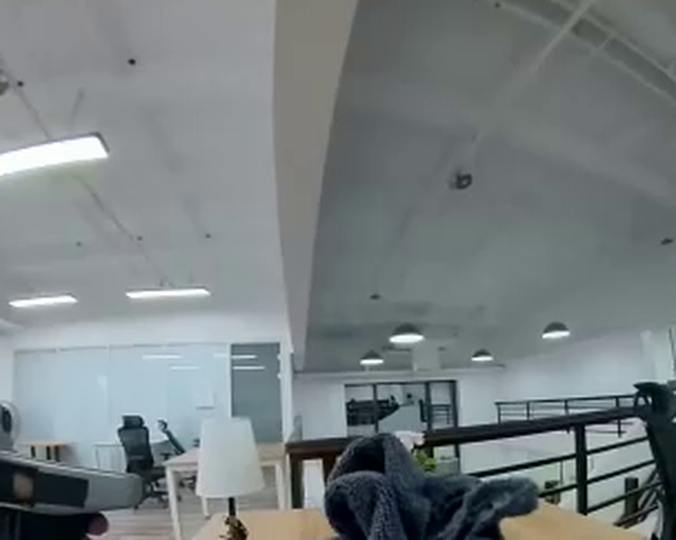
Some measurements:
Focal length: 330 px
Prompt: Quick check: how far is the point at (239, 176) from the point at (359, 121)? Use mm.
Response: About 1475 mm.

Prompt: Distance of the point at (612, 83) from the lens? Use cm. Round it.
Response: About 204 cm from the camera.

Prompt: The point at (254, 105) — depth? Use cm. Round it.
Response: About 283 cm from the camera.

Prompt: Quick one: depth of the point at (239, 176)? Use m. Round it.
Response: I'd estimate 3.62 m.

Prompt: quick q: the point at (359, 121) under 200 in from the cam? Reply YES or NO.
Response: YES

